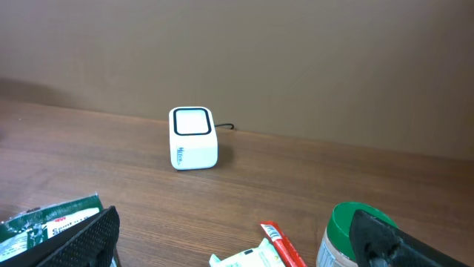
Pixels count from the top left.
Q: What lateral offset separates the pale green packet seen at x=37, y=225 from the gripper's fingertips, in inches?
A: Left 9.8in
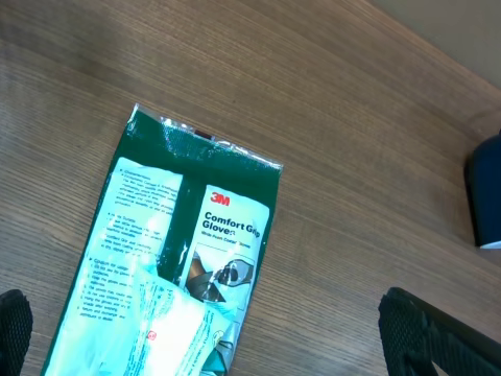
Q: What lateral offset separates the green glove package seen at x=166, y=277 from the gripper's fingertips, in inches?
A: Left 1.2in
